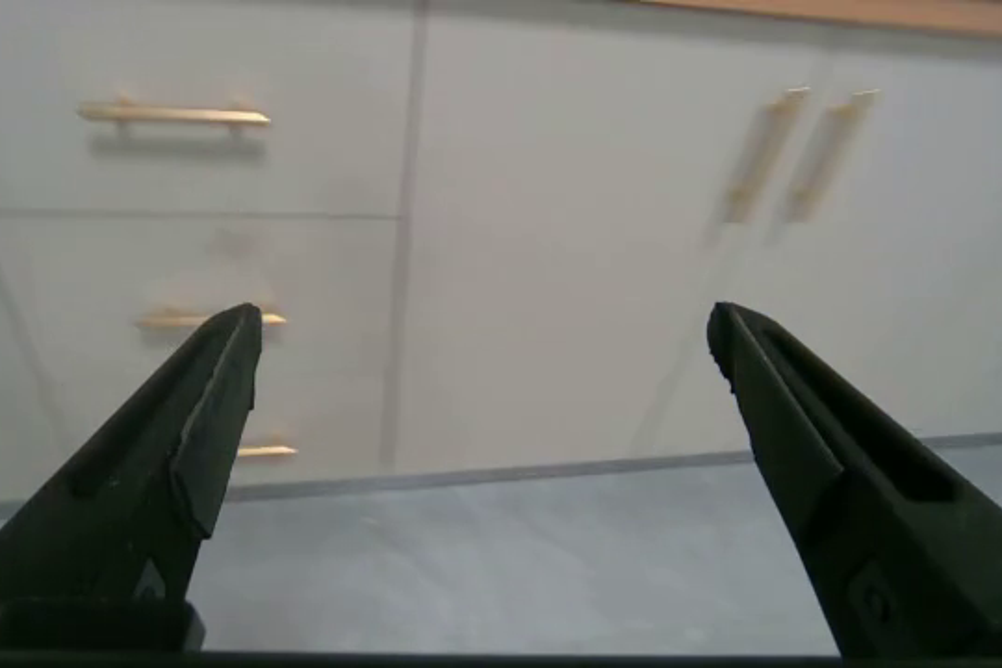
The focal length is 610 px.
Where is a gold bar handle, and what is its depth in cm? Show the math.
Pixel: (783, 110)
Opposite edges: (731, 219), (792, 89)
Size in pixels = √((792 − 731)² + (219 − 89)²) = 144 px
Real size ≈ 14.9 cm
Distance from the camera = focal length × real size / size in pixels = 610 × 14.9 / 144 = 63.1 cm
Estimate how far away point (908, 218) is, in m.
0.755
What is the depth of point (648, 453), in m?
1.039
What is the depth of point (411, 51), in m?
0.502
